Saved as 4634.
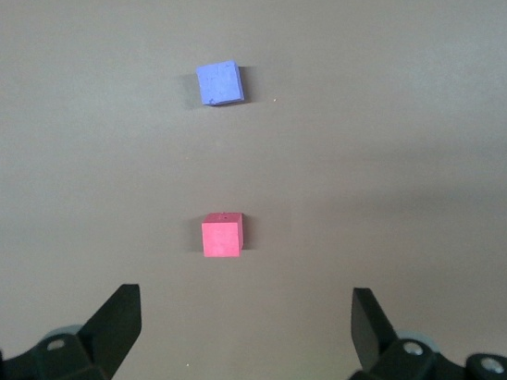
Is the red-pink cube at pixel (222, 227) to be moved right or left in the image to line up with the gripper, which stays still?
right
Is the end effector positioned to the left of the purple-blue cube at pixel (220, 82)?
nope
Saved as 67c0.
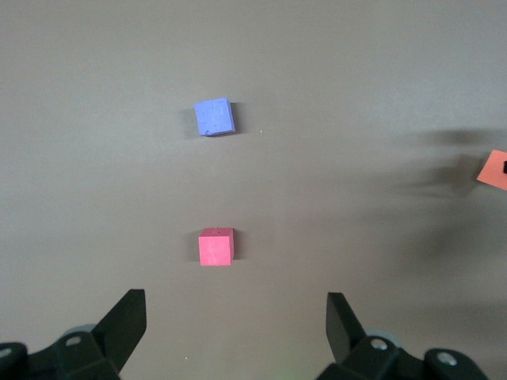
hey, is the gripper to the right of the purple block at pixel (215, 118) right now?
yep
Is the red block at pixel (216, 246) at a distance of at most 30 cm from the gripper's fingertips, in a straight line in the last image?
nope
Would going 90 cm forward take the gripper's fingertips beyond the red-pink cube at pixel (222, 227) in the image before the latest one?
yep
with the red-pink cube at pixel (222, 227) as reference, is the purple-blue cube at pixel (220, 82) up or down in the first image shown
up
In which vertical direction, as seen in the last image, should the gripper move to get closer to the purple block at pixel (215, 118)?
up
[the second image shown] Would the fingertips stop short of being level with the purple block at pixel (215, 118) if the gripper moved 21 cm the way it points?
yep
